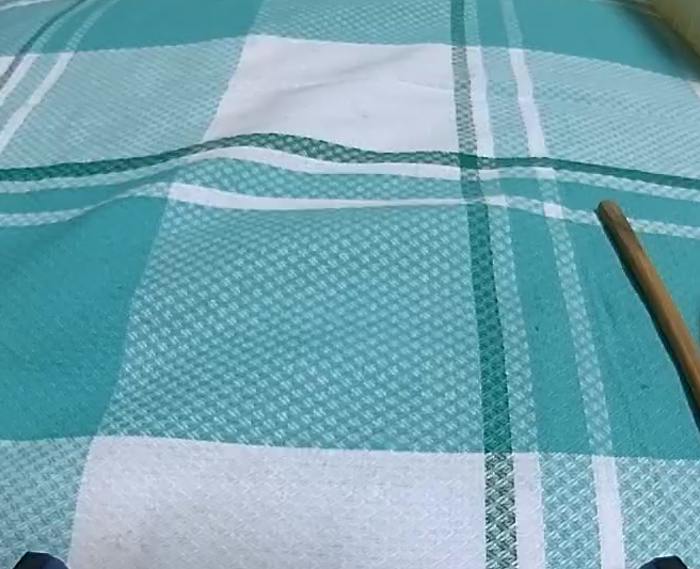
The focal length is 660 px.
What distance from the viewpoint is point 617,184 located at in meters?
0.181

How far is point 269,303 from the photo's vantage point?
147 millimetres

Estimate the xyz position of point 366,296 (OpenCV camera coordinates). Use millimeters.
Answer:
(4, 3, 149)

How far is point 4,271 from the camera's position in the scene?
15.6 cm

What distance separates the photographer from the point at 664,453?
0.121 metres

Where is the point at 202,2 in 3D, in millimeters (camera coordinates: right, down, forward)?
(-64, -127, 269)

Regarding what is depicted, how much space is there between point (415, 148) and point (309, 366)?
8.3cm

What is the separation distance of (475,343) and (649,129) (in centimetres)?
11.9

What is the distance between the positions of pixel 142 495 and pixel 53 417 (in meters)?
0.028

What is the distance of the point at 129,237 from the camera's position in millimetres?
162

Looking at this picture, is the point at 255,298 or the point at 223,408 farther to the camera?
the point at 255,298

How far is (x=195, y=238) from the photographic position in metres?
0.162

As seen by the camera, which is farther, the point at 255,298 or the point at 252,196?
the point at 252,196

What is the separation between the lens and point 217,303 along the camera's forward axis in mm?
147

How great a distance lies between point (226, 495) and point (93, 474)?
0.090 feet

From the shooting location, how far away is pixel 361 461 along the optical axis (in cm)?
12.0

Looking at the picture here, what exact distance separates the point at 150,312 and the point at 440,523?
79 millimetres

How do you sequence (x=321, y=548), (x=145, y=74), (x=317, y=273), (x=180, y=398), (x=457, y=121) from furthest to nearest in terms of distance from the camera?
(x=145, y=74), (x=457, y=121), (x=317, y=273), (x=180, y=398), (x=321, y=548)

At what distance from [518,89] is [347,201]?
0.281 ft

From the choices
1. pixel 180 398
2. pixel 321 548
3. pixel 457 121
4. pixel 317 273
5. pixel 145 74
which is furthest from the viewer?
pixel 145 74

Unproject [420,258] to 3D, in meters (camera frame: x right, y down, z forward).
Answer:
(0.017, -0.006, 0.157)

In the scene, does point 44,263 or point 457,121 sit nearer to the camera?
point 44,263

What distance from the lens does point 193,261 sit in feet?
0.511
